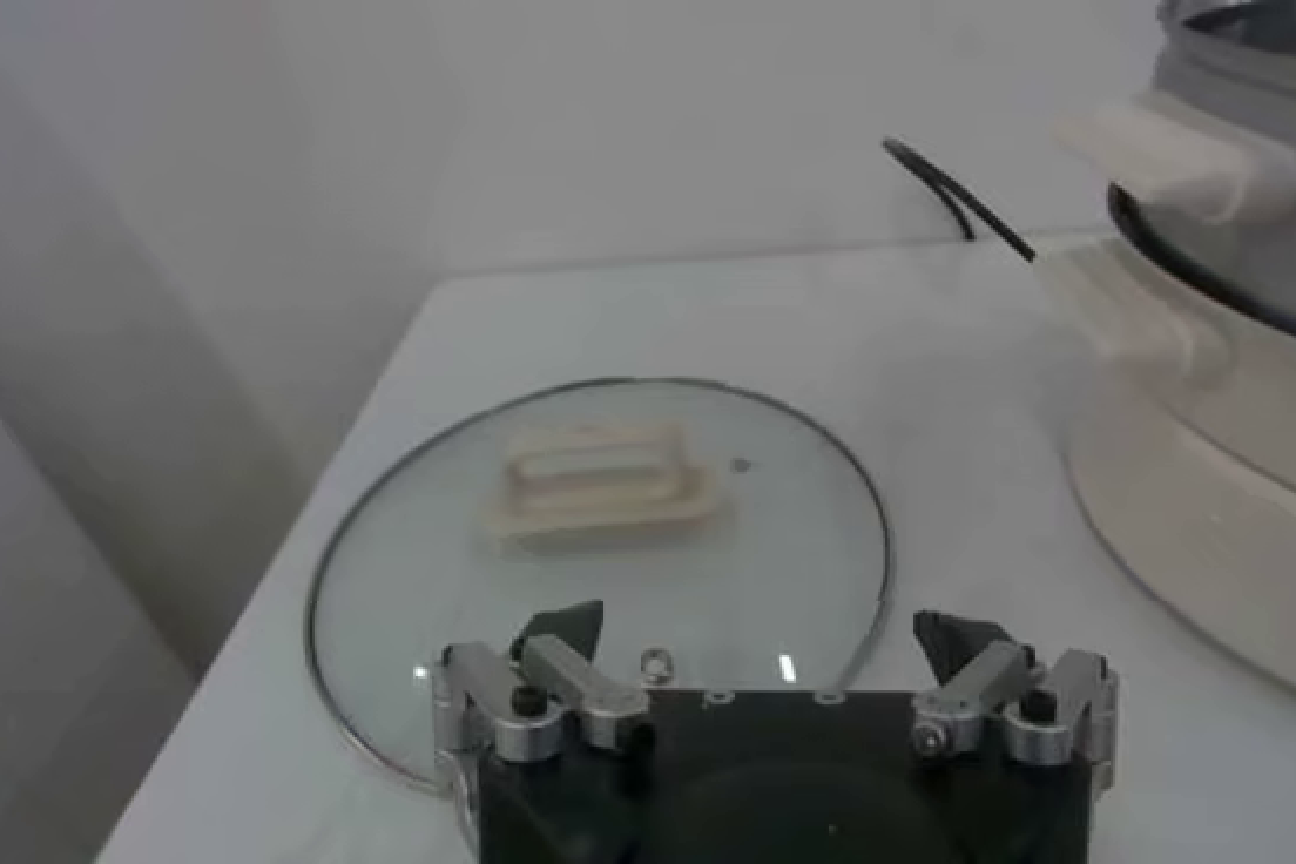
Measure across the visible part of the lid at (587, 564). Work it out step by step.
Physical size ~ 28.4 cm
Endpoints: (306, 633), (877, 494)
Size in the image = sqrt((877 - 306)**2 + (633 - 494)**2) = 588 px
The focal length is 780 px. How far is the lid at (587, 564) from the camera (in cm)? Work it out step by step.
Distance from the camera = focal length * physical size / size in the image = 780 * 28.4 / 588 = 37.7 cm
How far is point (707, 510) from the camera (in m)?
0.36
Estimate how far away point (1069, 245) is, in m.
0.65
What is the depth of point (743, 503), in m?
0.40
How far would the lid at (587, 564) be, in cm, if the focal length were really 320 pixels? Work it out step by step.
Distance from the camera = focal length * physical size / size in the image = 320 * 28.4 / 588 = 15.5 cm
